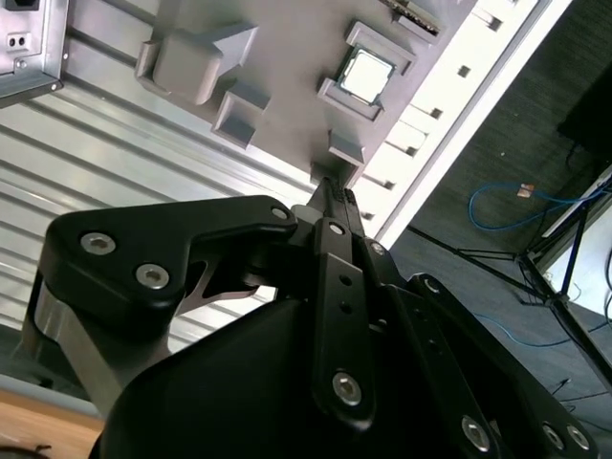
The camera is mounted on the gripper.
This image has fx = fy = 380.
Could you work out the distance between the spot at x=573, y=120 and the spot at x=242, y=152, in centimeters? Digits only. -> 119.7
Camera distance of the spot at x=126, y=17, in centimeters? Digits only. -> 31.1
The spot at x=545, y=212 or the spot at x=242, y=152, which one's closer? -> spot at x=242, y=152
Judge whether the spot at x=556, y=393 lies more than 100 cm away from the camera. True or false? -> true
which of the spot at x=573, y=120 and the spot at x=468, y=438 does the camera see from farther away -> spot at x=573, y=120
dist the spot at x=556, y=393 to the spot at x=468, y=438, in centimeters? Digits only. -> 225.6
